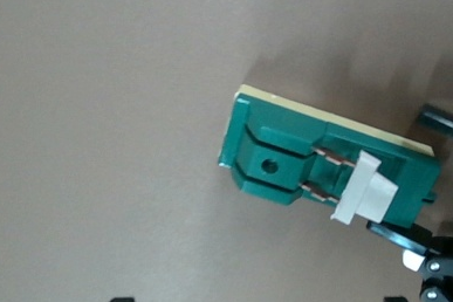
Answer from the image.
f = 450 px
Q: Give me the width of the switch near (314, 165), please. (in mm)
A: around 49 mm
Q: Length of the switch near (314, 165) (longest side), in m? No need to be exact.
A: around 0.12 m
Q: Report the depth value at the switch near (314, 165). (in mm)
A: around 245 mm
